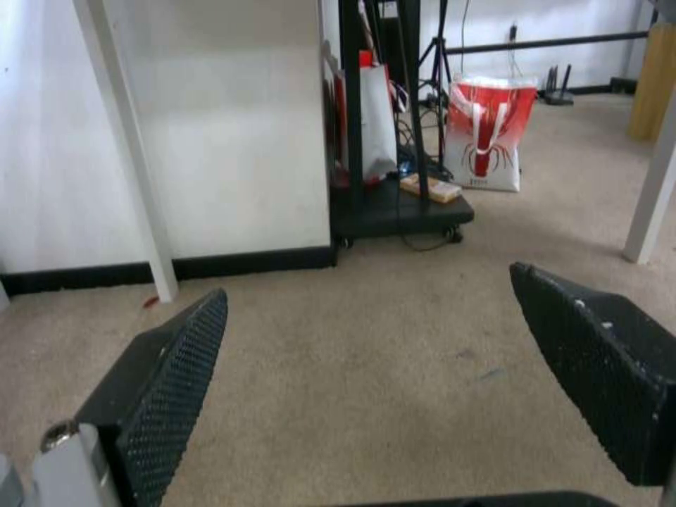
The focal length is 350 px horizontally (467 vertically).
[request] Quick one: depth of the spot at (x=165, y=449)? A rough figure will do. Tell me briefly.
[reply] About 80 mm.
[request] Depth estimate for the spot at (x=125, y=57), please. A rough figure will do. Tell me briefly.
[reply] It's roughly 740 mm from the lens.
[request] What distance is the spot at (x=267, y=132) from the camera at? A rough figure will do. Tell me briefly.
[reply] The spot at (x=267, y=132) sits about 805 mm away.
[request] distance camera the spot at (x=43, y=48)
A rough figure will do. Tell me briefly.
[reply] Around 731 mm.
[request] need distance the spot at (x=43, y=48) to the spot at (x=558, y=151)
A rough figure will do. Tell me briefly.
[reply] Somewhere around 1893 mm.
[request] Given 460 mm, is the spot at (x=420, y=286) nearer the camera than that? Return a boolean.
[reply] False
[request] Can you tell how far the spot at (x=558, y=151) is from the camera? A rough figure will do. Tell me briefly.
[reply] Its depth is about 1634 mm.
